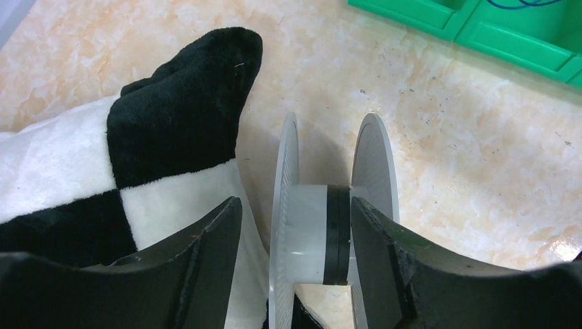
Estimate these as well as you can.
Q: lateral offset of the spool from the end effector's fingertips. Answer: Right 1.1 cm
Estimate how much forward motion is left before the fingertips come level with the spool. Answer: Approx. 0.7 cm
